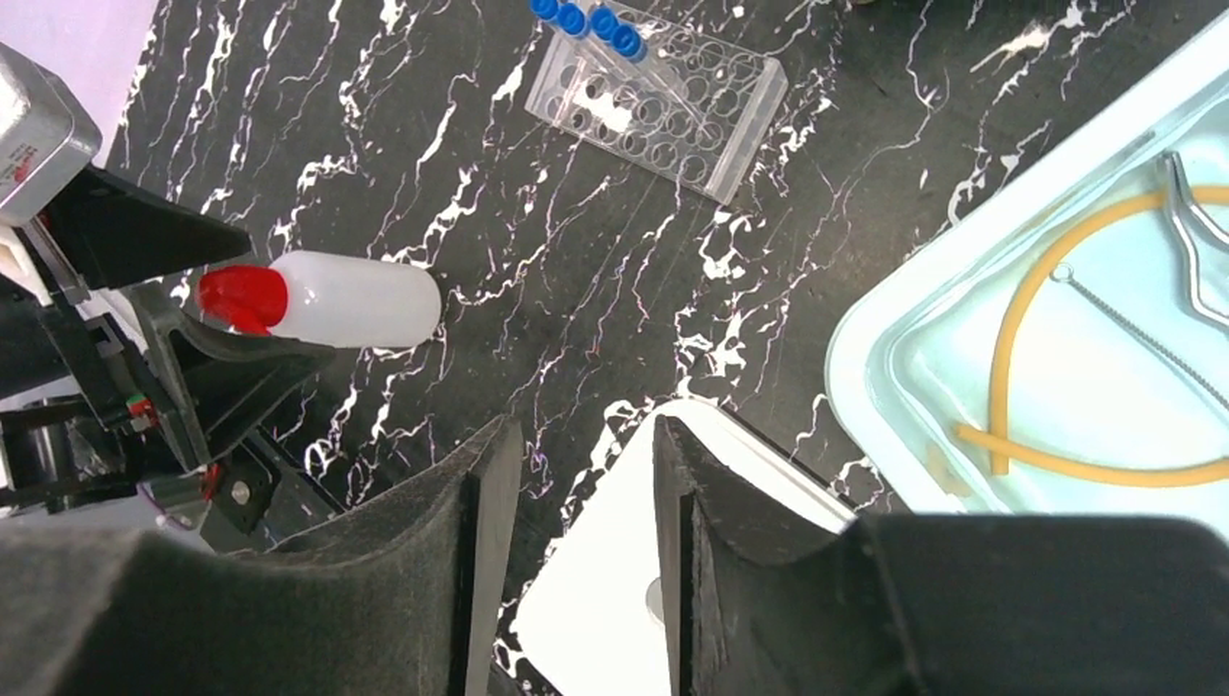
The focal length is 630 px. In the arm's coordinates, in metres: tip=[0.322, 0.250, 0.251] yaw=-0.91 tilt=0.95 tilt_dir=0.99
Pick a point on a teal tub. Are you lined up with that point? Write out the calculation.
Teal tub: pixel (928, 276)
Where the gripper would land if lowered straight down: (766, 386)
Offset right in the picture ~ 0.078 m
Offset up in the picture ~ 0.042 m
Picture right, in the arm's axes = (cos(yaw), sin(yaw)) = (cos(-0.91), sin(-0.91)) = (0.614, -0.790)
Picture up, in the arm's axes = (-sin(yaw), cos(yaw)) = (0.790, 0.614)
Move = offset right * picture right + offset up * picture up = 0.078 * (0.614, -0.790) + 0.042 * (0.790, 0.614) = (0.081, -0.036) m
Target = tip + move = (0.322, 0.250) + (0.081, -0.036) = (0.403, 0.214) m
Length of the move = sqrt(0.081**2 + (-0.036)**2) = 0.089 m
Lined up (within 0.02 m)? 0.089 >= 0.02, so no
